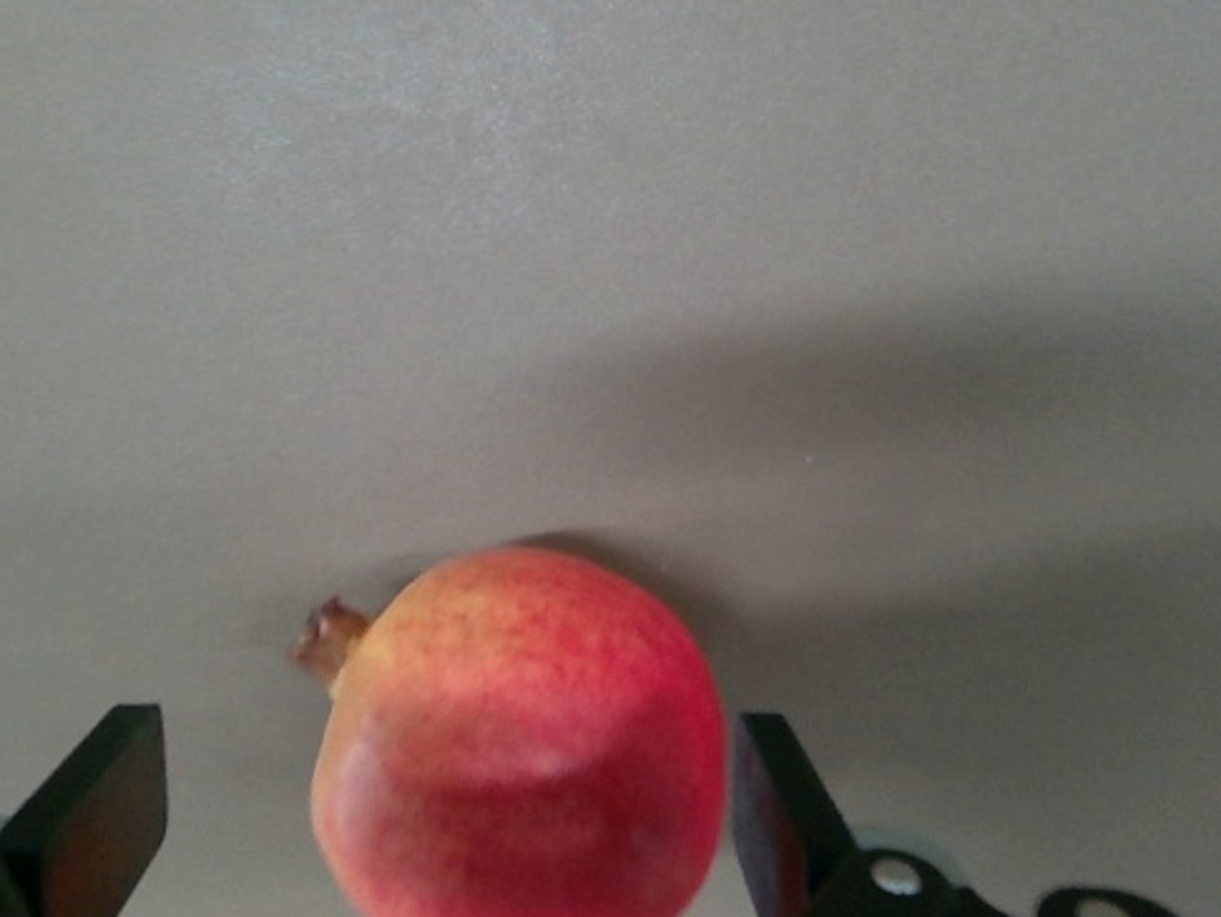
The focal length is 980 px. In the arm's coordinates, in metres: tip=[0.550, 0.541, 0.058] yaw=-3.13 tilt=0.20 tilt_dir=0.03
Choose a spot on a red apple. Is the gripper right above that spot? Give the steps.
Red apple: pixel (518, 782)
Going straight down, the gripper lands at: (457, 734)
Error right in the picture: about 0.011 m
Error up in the picture: about -0.006 m
Picture right, in the arm's axes = (cos(yaw), sin(yaw)) = (cos(-3.13), sin(-3.13)) = (-1.000, -0.012)
Picture up, in the arm's axes = (-sin(yaw), cos(yaw)) = (0.012, -1.000)
Move = error right * picture right + error up * picture up = 0.011 * (-1.000, -0.012) + (-0.006) * (0.012, -1.000) = (-0.011, 0.006) m
New position = tip + move = (0.550, 0.541) + (-0.011, 0.006) = (0.539, 0.547) m
Length of the move = sqrt((-0.011)^2 + 0.006^2) = 0.013 m
Lined up (within 0.02 m)? 0.013 < 0.02, so yes
